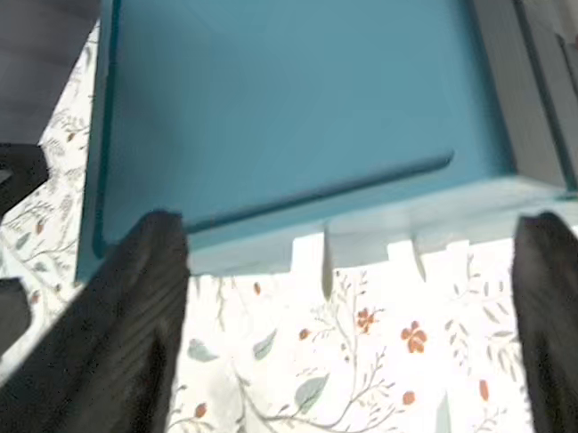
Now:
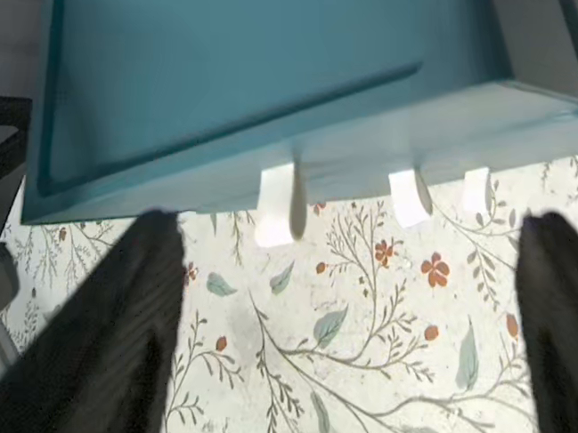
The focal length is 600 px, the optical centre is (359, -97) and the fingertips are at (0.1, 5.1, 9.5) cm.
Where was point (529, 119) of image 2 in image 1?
[514, 202]
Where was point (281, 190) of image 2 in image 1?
[311, 256]
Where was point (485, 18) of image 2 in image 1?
[497, 124]
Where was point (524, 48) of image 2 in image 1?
[522, 146]
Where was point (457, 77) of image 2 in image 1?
[474, 172]
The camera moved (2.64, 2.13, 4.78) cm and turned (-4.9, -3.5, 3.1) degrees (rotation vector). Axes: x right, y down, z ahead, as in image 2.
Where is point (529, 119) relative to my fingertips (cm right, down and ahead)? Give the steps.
Same point in image 1: (514, 202)
Lens distortion: small
Corrected for the turn = (514, 202) rotated by (4.9, 3.5, -3.1) degrees = (562, 136)
Disparity in x = 562 - 529 = 33 px
Pixels from centre = 562 - 359 = 203 px
Depth = (focal length * move right - pixels from centre * move ahead) / disparity = (600 * 2.64 - 203 * 4.78) / 33 = (1584 - 970.34) / 33 = 613.66 / 33 = 18.6 cm
Right of the camera ~ 5.3 cm
Down from the camera ~ 6.2 cm
From the fingertips = (right, down, depth) - fingertips = (5.3, 6.2, 18.6) - (0.1, 5.1, 9.5) = (5.2, 1.1, 9.1) cm
If I closed now, would that point be between the fingertips? no
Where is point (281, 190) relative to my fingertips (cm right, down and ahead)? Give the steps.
Same point in image 1: (311, 256)
Lens distortion: small
Corrected for the turn = (311, 256) rotated by (4.9, 3.5, -3.1) degrees = (366, 190)
Disparity in x = 366 - 281 = 85 px
Pixels from centre = 366 - 359 = 7 px
Depth = (focal length * move right - pixels from centre * move ahead) / disparity = (600 * 2.64 - 7 * 4.78) / 85 = (1584 - 33.46) / 85 = 1550.54 / 85 = 18.2 cm
Right of the camera ~ -2.4 cm
Down from the camera ~ 8.2 cm
From the fingertips = (right, down, depth) - fingertips = (-2.4, 8.2, 18.2) - (0.1, 5.1, 9.5) = (-2.5, 3.1, 8.7) cm
If I closed now, would that point be between the fingertips? no
